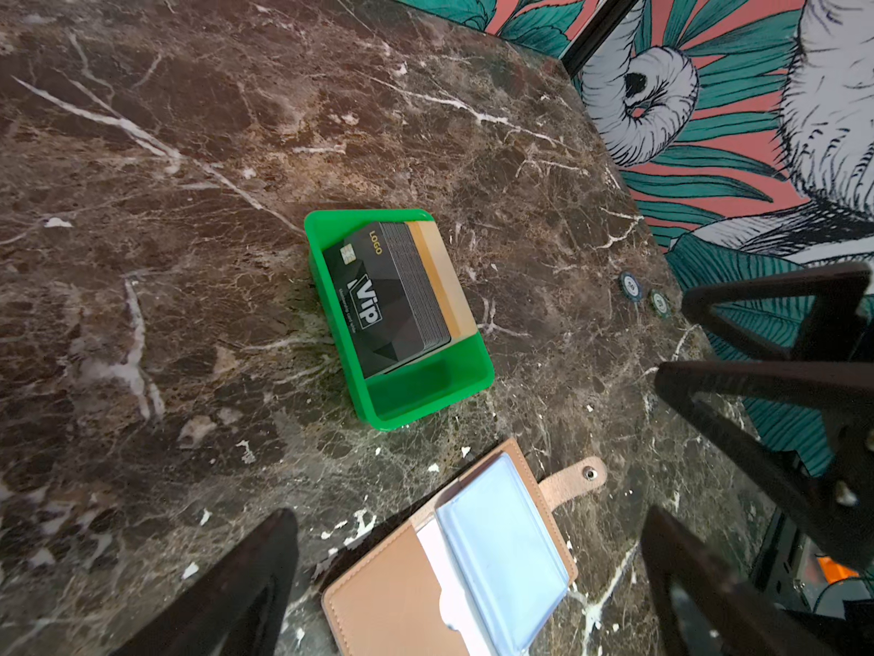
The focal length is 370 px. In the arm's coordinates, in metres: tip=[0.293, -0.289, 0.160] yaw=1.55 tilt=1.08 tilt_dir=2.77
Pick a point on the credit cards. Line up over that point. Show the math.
Credit cards: pixel (400, 296)
Going straight down, the gripper lands at: (320, 535)
Gap right in the picture ≈ 0.014 m
Gap up in the picture ≈ 0.121 m
Picture right, in the arm's axes = (cos(yaw), sin(yaw)) = (cos(1.55), sin(1.55)) = (0.021, 1.000)
Picture up, in the arm's axes = (-sin(yaw), cos(yaw)) = (-1.000, 0.021)
Move = gap right × picture right + gap up × picture up = 0.014 × (0.021, 1.000) + 0.121 × (-1.000, 0.021) = (-0.121, 0.017) m
New position = tip + move = (0.293, -0.289) + (-0.121, 0.017) = (0.172, -0.272) m
Distance to move = √((-0.121)² + 0.017²) = 0.122 m
Lined up before the move (within 0.02 m)? 0.122 ≥ 0.02, so no
